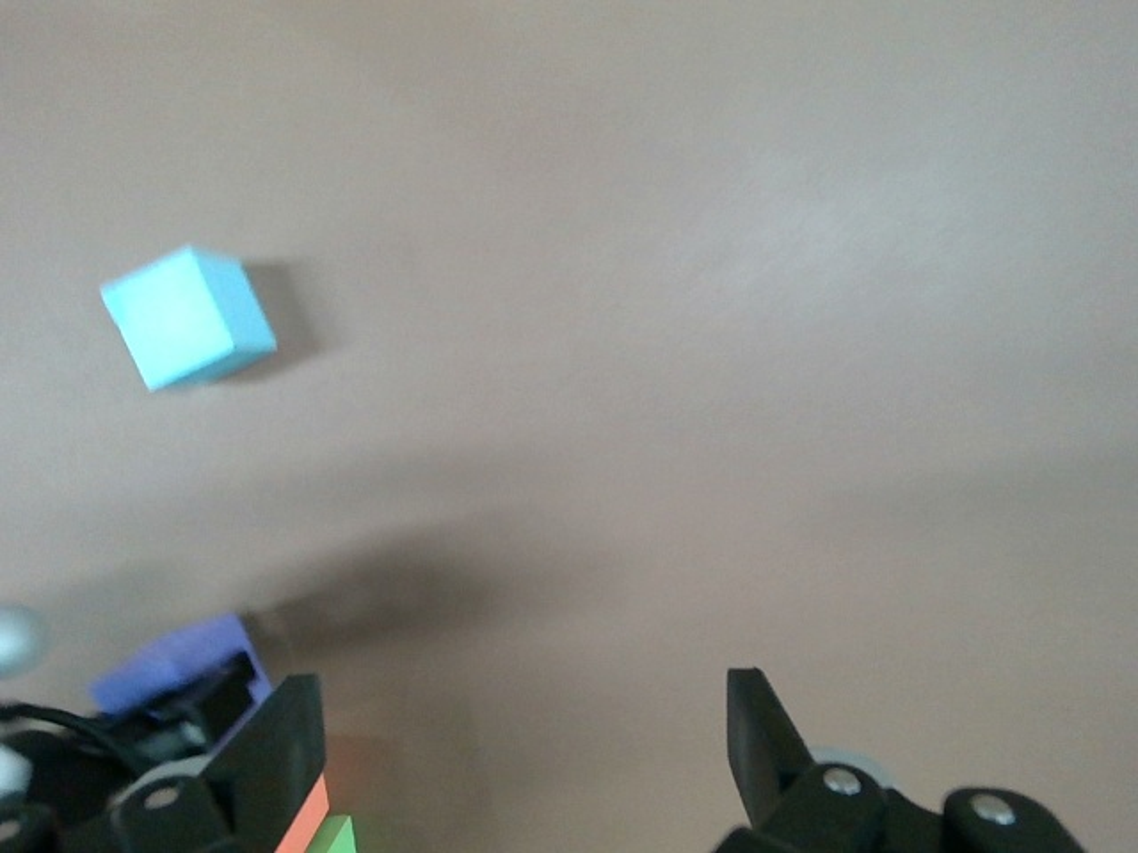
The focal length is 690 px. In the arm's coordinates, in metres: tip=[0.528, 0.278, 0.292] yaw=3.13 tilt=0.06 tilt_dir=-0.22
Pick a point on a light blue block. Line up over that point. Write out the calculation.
Light blue block: pixel (187, 317)
Going straight down, the gripper lands at: (580, 474)
Error right in the picture ≈ -0.216 m
Error up in the picture ≈ 0.104 m
Picture right, in the arm's axes = (cos(yaw), sin(yaw)) = (cos(3.13), sin(3.13)) = (-1.000, 0.012)
Picture up, in the arm's axes = (-sin(yaw), cos(yaw)) = (-0.012, -1.000)
Move = error right × picture right + error up × picture up = -0.216 × (-1.000, 0.012) + 0.104 × (-0.012, -1.000) = (0.215, -0.107) m
Target = tip + move = (0.528, 0.278) + (0.215, -0.107) = (0.743, 0.171) m
Distance to move = √(0.215² + (-0.107)²) = 0.240 m
Lined up before moving (within 0.02 m)? 0.240 ≥ 0.02, so no
